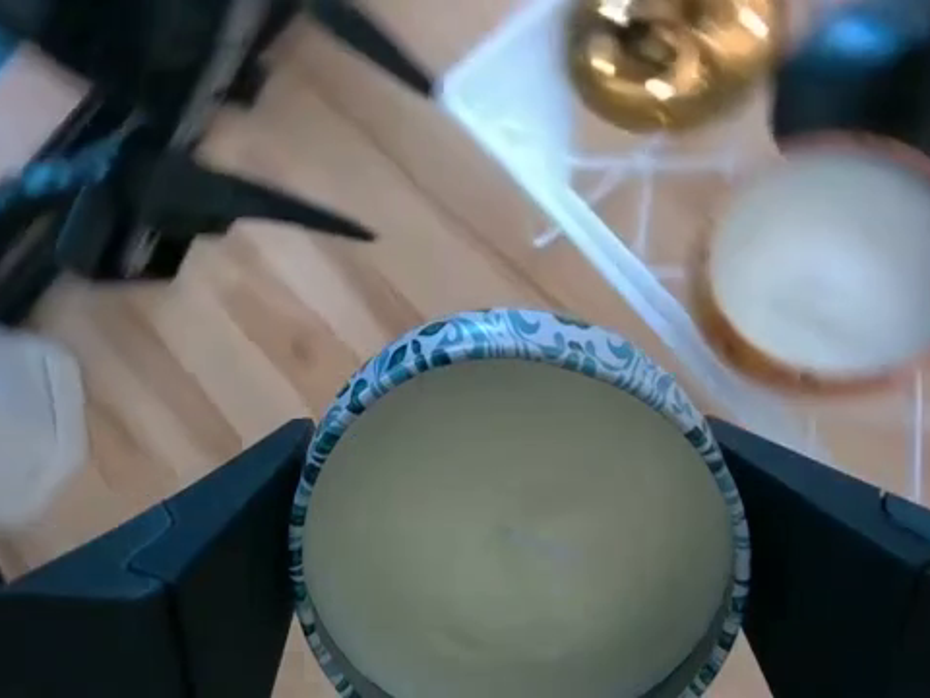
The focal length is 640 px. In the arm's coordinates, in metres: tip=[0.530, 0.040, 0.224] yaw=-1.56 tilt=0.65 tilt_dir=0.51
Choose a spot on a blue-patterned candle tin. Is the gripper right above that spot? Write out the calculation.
Blue-patterned candle tin: at (518, 514)
Going straight down, the gripper lands at: (515, 455)
Error right in the image ≈ 0.006 m
Error up in the image ≈ -0.008 m
Image right, in the arm's axes = (cos(yaw), sin(yaw)) = (cos(-1.56), sin(-1.56)) = (0.011, -1.000)
Image up, in the arm's axes = (-sin(yaw), cos(yaw)) = (1.000, 0.011)
Move = error right × image right + error up × image up = 0.006 × (0.011, -1.000) + (-0.008) × (1.000, 0.011) = (-0.008, -0.006) m
New position = tip + move = (0.530, 0.040) + (-0.008, -0.006) = (0.522, 0.034) m
Distance to move = √((-0.008)² + (-0.006)²) = 0.010 m
Lined up (within 0.02 m)? 0.010 < 0.02, so yes
